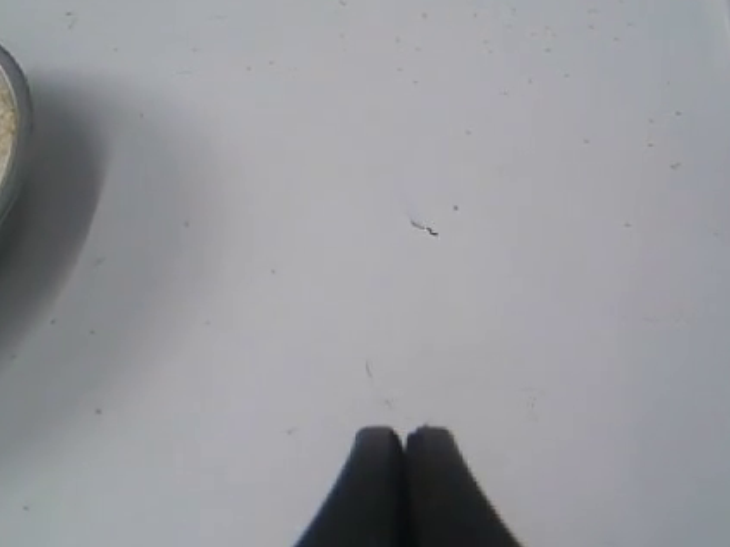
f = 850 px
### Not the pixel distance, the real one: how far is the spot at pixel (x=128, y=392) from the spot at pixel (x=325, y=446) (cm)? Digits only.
8.3

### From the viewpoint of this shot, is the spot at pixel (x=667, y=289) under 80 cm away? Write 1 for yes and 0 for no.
1

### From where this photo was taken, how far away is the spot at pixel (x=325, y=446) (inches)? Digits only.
11.9

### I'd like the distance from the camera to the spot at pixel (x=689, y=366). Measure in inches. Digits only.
11.7

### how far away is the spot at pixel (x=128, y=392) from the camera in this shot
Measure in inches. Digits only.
13.0

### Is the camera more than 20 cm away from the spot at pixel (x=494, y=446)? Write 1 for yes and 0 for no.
1

